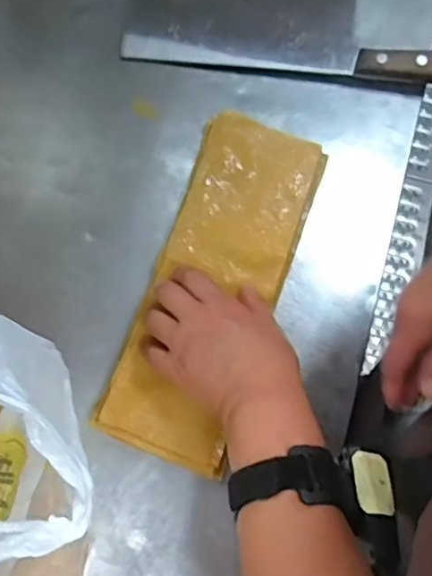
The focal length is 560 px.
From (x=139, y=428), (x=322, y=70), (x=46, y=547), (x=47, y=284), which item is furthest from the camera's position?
(x=322, y=70)

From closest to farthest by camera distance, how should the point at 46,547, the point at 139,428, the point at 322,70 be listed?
the point at 46,547, the point at 139,428, the point at 322,70

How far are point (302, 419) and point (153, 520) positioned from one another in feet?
0.567

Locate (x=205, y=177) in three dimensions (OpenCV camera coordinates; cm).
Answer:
(-1.0, -9.9, 50.2)

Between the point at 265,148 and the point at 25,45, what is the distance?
267 mm

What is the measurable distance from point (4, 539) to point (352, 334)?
0.330 meters

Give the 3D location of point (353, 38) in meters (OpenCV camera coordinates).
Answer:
(0.138, -0.251, 0.565)

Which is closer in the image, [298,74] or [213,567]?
[213,567]

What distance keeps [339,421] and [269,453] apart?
6.14 inches

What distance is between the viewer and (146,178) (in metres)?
0.523

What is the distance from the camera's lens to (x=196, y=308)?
16.79 inches

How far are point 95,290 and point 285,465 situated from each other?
0.241 meters

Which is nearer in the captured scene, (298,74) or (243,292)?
(243,292)

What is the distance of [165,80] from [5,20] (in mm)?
183

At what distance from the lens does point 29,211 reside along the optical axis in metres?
0.506

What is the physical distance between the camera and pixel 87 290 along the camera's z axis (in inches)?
19.61

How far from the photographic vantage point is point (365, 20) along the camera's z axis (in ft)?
1.880

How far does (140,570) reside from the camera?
17.48 inches

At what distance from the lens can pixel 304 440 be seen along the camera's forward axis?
0.357 m

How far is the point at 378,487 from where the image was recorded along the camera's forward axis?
36.8 cm

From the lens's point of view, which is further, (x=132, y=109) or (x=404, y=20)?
(x=404, y=20)

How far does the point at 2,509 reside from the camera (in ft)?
1.144

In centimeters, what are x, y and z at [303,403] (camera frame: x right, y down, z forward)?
(5.7, 7.6, 37.7)
